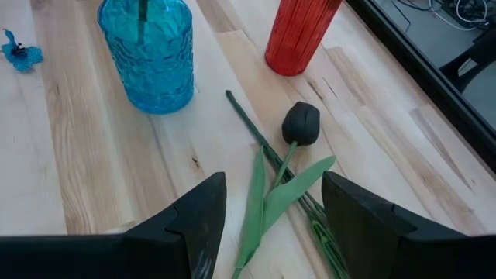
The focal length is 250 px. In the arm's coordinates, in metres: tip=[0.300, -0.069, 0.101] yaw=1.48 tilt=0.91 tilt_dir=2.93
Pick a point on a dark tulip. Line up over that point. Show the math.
Dark tulip: at (301, 124)
Going straight down, the gripper lands at: (243, 231)
Offset right in the picture ~ 0.046 m
Offset up in the picture ~ 0.089 m
Picture right, in the arm's axes = (cos(yaw), sin(yaw)) = (cos(1.48), sin(1.48)) = (0.091, 0.996)
Picture up, in the arm's axes = (-sin(yaw), cos(yaw)) = (-0.996, 0.091)
Move = offset right * picture right + offset up * picture up = 0.046 * (0.091, 0.996) + 0.089 * (-0.996, 0.091) = (-0.084, 0.054) m
Goal = tip + move = (0.300, -0.069) + (-0.084, 0.054) = (0.216, -0.015) m
Length of the move = sqrt((-0.084)**2 + 0.054**2) = 0.100 m
Lined up before the move (within 0.02 m)? 0.100 >= 0.02, so no
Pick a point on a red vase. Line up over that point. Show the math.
Red vase: at (298, 35)
Going straight down, the gripper lands at: (243, 231)
Offset right in the picture ~ 0.042 m
Offset up in the picture ~ 0.175 m
Picture right, in the arm's axes = (cos(yaw), sin(yaw)) = (cos(1.48), sin(1.48)) = (0.091, 0.996)
Picture up, in the arm's axes = (-sin(yaw), cos(yaw)) = (-0.996, 0.091)
Move = offset right * picture right + offset up * picture up = 0.042 * (0.091, 0.996) + 0.175 * (-0.996, 0.091) = (-0.170, 0.058) m
Goal = tip + move = (0.300, -0.069) + (-0.170, 0.058) = (0.130, -0.011) m
Length of the move = sqrt((-0.170)**2 + 0.058**2) = 0.180 m
Lined up before the move (within 0.02 m)? 0.180 >= 0.02, so no
